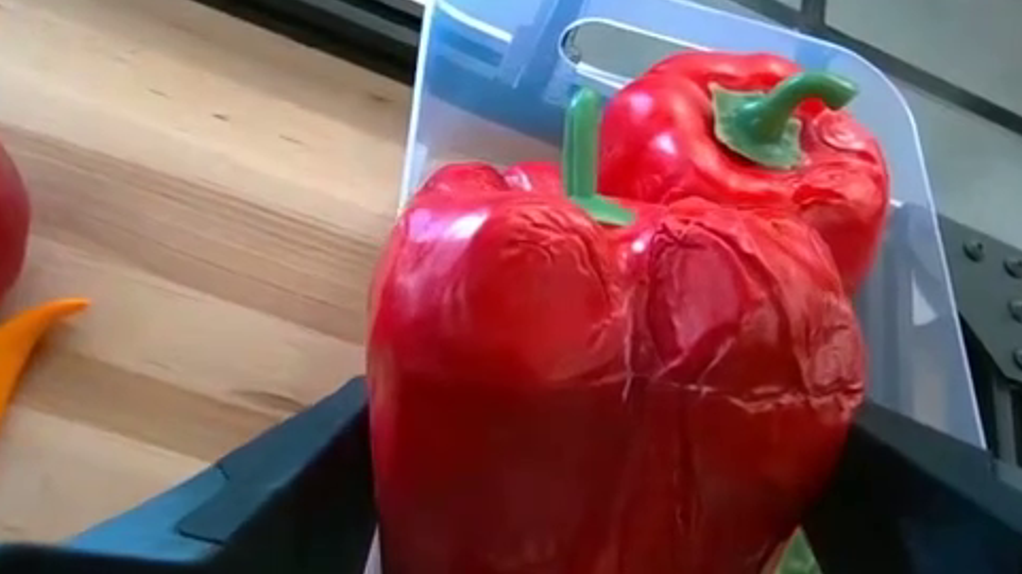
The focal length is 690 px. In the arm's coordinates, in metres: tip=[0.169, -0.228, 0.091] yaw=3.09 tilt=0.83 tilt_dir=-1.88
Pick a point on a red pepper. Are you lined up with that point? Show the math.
Red pepper: pixel (617, 358)
Spot straight below the gripper: (594, 405)
Gap right in the picture ≈ -0.011 m, after correcting for the viewing angle (in raw pixels, the point is right of the landing spot)
Gap up in the picture ≈ -0.005 m, after correcting for the viewing angle (in raw pixels, the point is above the landing spot)
Picture right, in the arm's axes = (cos(yaw), sin(yaw)) = (cos(3.09), sin(3.09)) = (-0.999, 0.052)
Picture up, in the arm's axes = (-sin(yaw), cos(yaw)) = (-0.052, -0.999)
Move = gap right × picture right + gap up × picture up = -0.011 × (-0.999, 0.052) + (-0.005) × (-0.052, -0.999) = (0.011, 0.004) m
Target = tip + move = (0.169, -0.228) + (0.011, 0.004) = (0.180, -0.224) m
Distance to move = √(0.011² + 0.004²) = 0.012 m
Lined up (within 0.02 m)? 0.012 < 0.02, so yes
